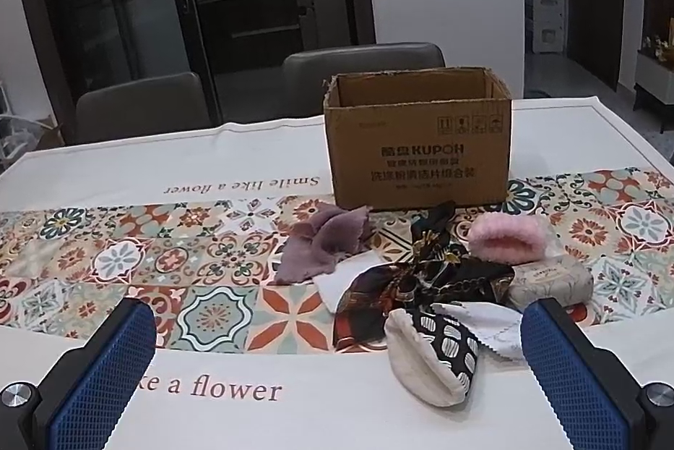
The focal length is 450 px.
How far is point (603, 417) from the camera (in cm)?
6.5
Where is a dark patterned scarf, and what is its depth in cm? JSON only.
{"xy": [415, 281], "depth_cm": 43.2}
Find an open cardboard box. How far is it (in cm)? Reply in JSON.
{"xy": [417, 139], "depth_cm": 53.5}
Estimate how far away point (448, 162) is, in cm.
54.6
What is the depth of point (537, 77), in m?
3.03
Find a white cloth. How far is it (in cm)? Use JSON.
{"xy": [490, 326], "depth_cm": 38.4}
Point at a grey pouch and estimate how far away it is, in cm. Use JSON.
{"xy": [549, 284], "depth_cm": 39.5}
